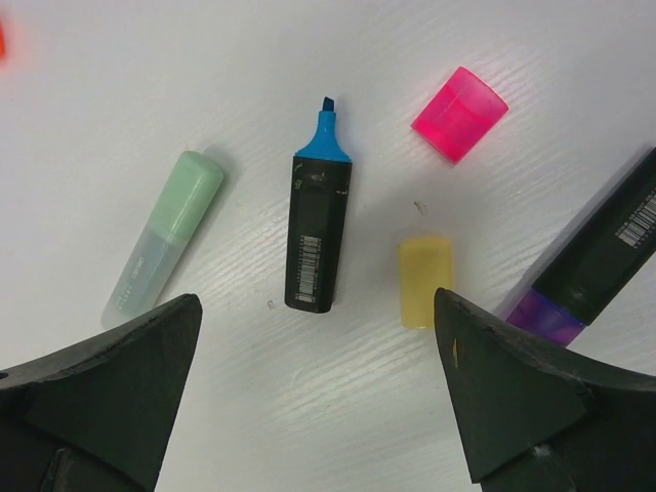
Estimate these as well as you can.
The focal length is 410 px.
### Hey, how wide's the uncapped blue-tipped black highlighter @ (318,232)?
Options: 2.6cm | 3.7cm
2.6cm

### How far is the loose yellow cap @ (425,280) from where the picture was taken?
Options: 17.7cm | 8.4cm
17.7cm

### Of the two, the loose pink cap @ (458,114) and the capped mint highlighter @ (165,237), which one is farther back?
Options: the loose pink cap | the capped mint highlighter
the capped mint highlighter

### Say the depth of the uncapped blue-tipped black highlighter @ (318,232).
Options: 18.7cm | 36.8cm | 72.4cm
18.7cm

